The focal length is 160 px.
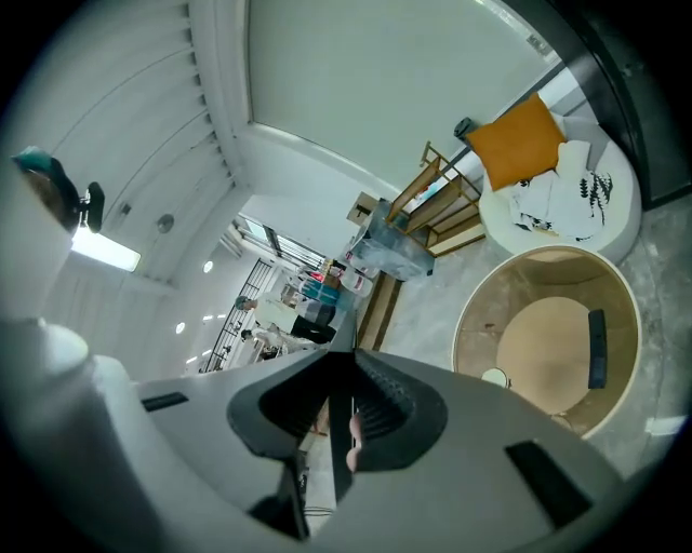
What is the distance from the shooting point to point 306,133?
1364 millimetres

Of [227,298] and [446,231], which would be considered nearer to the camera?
[446,231]

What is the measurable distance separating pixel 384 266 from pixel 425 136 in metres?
1.302

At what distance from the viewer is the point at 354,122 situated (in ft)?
3.699

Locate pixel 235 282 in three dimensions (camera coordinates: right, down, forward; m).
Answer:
(-4.704, 0.441, 6.214)

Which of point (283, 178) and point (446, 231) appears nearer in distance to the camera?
point (446, 231)

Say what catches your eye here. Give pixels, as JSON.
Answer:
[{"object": "small white cup", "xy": [494, 376]}, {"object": "black remote", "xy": [596, 349]}]

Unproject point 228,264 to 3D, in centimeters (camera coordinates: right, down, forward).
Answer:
(-506.2, -35.1, 622.3)

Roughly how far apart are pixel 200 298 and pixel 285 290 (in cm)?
379.3

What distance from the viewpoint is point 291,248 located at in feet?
16.964

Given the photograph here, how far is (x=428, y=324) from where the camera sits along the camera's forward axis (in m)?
1.249

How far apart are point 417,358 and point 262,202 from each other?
3.185 meters

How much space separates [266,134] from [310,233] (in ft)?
6.030

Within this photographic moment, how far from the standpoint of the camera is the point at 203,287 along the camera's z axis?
5.648 m

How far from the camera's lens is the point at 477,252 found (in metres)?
1.069

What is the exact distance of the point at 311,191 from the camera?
6.303 feet

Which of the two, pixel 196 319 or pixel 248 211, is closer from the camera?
pixel 248 211

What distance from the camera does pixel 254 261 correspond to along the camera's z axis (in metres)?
6.668
